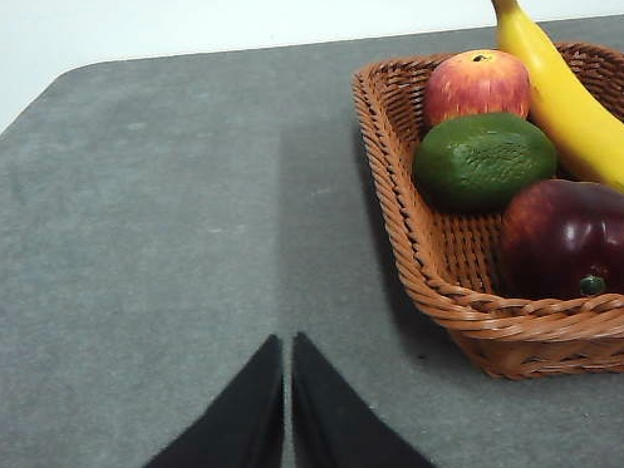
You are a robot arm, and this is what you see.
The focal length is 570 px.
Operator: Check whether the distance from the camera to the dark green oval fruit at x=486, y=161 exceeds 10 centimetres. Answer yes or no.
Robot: yes
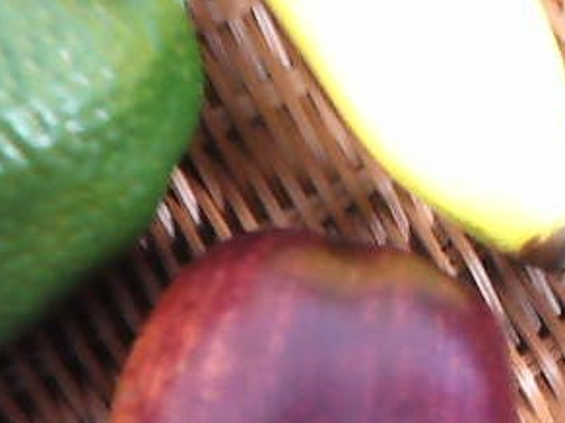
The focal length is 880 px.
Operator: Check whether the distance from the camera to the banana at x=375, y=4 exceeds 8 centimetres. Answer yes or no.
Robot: yes
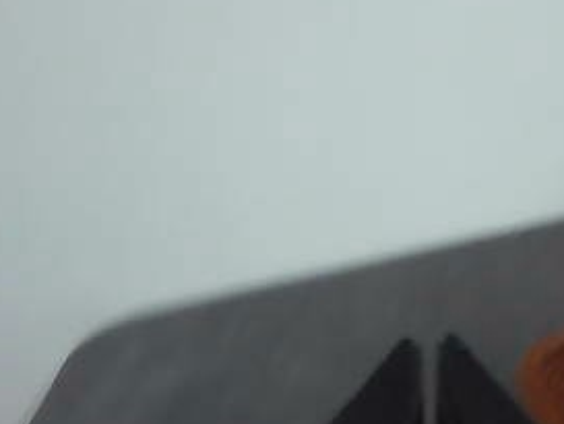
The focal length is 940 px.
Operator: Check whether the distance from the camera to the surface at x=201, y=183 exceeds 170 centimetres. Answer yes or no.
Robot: no
